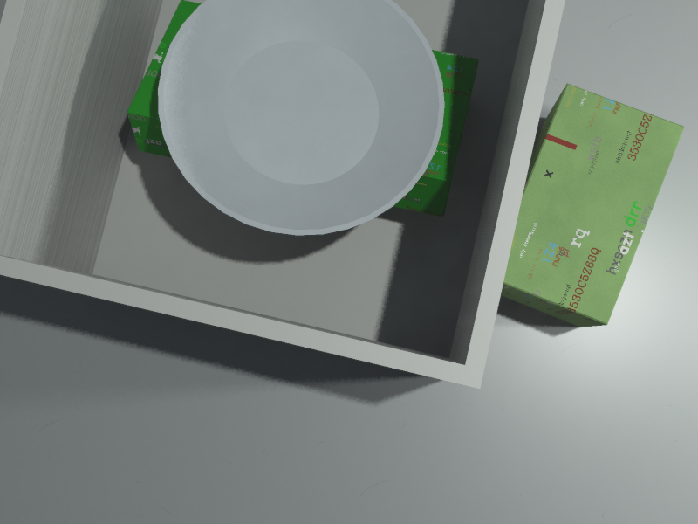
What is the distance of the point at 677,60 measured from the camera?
0.549 m

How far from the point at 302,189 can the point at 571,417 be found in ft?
0.743

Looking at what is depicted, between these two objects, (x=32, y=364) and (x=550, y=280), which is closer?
(x=550, y=280)

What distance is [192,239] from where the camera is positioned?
55.8 cm

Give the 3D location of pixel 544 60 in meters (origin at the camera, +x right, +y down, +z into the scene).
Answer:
(0.089, -0.092, 0.382)

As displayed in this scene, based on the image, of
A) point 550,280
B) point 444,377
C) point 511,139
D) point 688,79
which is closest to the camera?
point 444,377

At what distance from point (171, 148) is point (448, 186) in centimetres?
15.6

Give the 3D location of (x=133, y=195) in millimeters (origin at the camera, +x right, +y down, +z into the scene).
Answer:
(-145, -45, 564)

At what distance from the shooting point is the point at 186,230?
55.9 cm

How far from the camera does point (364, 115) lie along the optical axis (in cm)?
48.3

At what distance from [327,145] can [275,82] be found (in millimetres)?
48

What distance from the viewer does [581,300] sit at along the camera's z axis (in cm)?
46.5

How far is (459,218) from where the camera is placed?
0.546 meters

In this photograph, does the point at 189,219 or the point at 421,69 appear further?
the point at 189,219

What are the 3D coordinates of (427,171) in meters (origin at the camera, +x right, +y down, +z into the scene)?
(0.044, -0.051, 0.478)

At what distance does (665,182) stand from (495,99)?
12.2 centimetres

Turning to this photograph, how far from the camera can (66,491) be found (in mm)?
552

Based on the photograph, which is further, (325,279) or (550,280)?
(325,279)

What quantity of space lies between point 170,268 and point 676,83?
35.4 centimetres

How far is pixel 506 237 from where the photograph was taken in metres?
0.376

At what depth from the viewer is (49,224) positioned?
48.3cm

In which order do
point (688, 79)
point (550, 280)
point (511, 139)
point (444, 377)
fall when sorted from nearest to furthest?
1. point (444, 377)
2. point (511, 139)
3. point (550, 280)
4. point (688, 79)

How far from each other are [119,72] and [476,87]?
230mm
